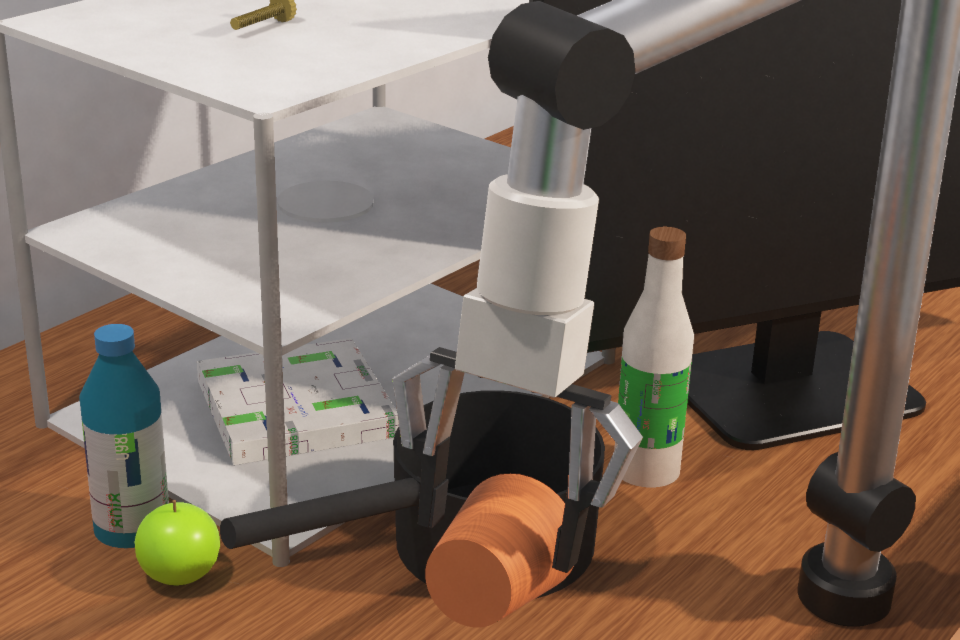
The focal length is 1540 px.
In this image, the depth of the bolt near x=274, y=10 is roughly 1.2 m.
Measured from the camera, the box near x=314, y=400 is 1.4 m away.
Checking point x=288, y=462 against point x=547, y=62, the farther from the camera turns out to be point x=288, y=462.
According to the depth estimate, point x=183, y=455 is 1.4 m from the camera.
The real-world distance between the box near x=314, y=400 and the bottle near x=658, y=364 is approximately 0.3 m.
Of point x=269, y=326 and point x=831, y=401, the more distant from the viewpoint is point x=831, y=401.
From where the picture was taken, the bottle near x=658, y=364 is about 1.3 m away.
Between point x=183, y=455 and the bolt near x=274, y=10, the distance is 0.4 m.
